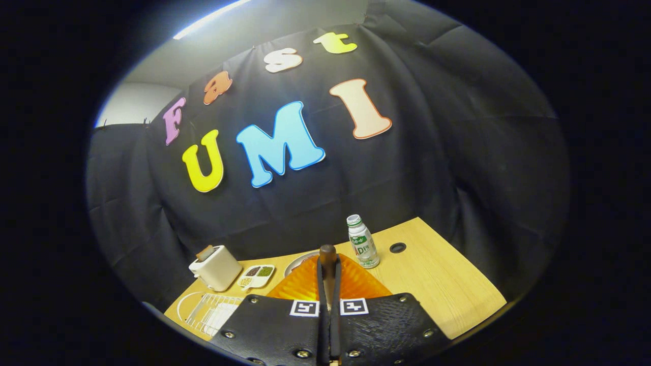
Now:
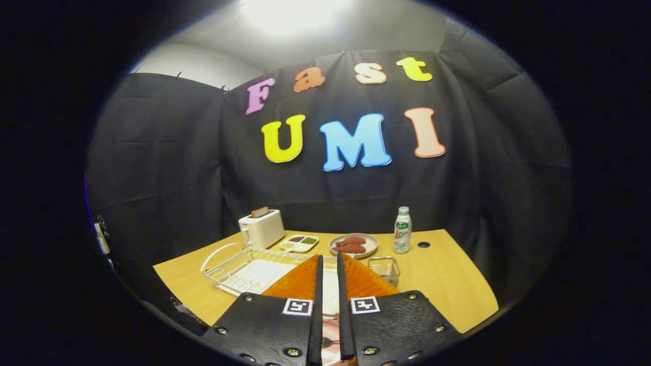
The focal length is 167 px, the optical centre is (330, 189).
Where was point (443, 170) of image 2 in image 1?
[396, 147]
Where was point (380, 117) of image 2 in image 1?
[299, 104]
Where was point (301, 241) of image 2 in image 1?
[257, 273]
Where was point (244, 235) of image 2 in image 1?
[201, 280]
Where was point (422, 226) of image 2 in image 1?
[390, 221]
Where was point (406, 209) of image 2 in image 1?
[356, 219]
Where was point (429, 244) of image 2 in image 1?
[403, 244]
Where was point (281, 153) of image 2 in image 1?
[206, 180]
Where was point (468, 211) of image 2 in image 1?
[441, 188]
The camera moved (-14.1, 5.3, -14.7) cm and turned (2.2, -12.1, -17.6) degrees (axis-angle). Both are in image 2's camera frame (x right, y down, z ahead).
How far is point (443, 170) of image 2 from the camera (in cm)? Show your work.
Same point in image 1: (396, 147)
Lens distortion: too large to triangulate
Estimated depth ≈ 69.3 cm
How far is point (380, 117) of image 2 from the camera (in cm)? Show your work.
Same point in image 1: (299, 104)
Lens distortion: too large to triangulate
Estimated depth ≈ 78.3 cm
